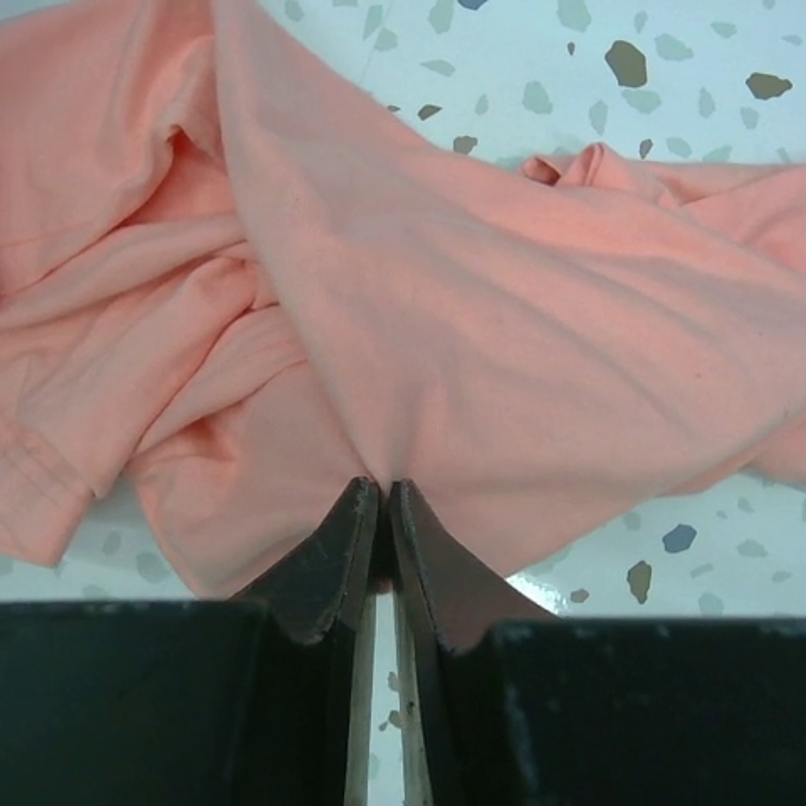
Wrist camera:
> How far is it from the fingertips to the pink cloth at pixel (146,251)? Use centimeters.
Approximately 16.1cm.
